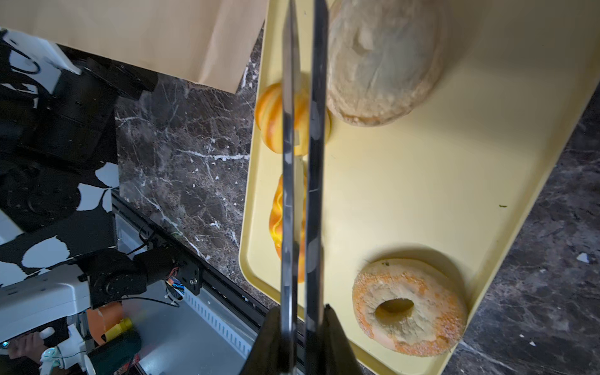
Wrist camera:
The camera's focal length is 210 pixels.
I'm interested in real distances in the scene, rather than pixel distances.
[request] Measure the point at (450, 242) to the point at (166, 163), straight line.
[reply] 48.4cm.
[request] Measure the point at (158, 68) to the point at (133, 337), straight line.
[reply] 76.9cm.
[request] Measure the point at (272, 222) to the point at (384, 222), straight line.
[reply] 12.3cm.
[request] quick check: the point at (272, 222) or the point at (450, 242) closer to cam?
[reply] The point at (450, 242).
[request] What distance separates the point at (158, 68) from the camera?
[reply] 22.4cm.
